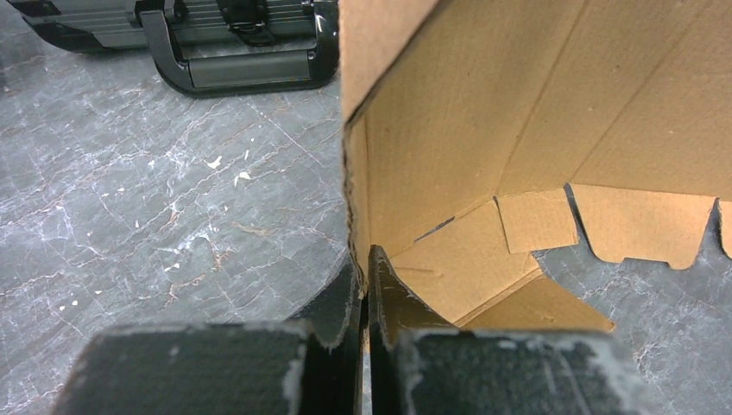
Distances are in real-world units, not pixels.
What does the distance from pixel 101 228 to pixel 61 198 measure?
0.042 meters

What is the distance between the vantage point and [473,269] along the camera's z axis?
0.726ft

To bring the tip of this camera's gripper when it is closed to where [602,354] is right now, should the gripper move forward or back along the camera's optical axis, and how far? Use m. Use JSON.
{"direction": "back", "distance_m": 0.117}

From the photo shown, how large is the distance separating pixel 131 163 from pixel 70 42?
11.8 cm

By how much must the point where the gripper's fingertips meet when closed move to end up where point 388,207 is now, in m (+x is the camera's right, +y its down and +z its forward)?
(0.010, -0.019, 0.036)

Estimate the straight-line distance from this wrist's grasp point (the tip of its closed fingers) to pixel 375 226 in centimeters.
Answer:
4.2

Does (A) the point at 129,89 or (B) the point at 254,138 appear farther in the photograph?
(A) the point at 129,89

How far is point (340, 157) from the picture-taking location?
10.24 inches

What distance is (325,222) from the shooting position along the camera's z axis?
0.241 metres

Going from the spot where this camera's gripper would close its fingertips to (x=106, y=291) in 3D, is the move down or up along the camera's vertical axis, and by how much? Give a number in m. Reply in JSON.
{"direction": "down", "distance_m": 0.032}

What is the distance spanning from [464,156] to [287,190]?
12.4 cm

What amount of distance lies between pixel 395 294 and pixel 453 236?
14.1 cm

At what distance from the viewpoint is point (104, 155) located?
269mm

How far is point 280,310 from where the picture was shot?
21.6cm

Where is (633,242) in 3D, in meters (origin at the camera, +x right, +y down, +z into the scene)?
(0.161, 0.021, 0.229)

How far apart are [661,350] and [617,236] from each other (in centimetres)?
6.7

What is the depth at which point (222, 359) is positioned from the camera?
3.2cm

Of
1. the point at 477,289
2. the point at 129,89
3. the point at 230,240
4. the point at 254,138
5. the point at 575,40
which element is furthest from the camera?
the point at 129,89

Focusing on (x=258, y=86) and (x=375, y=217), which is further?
(x=258, y=86)

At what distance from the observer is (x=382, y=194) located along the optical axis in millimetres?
173

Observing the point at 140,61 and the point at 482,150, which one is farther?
the point at 140,61

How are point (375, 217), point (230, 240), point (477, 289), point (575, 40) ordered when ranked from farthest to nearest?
point (230, 240)
point (477, 289)
point (375, 217)
point (575, 40)

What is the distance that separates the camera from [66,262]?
0.232 m

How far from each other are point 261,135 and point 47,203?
0.493 feet

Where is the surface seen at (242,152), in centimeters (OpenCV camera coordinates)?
(-9.3, -4.0, 26.7)

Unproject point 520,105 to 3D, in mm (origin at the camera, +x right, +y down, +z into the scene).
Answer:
(69, -48, 171)

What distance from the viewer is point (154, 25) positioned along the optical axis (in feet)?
0.856
